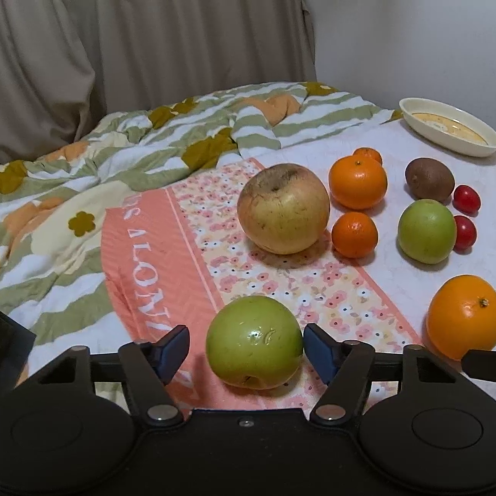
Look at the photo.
The breadth of the green apple at (255, 338) is about 50 mm.
As the crow flies, the green apple at (255, 338) to the cream plate at (452, 128) is 527 mm.
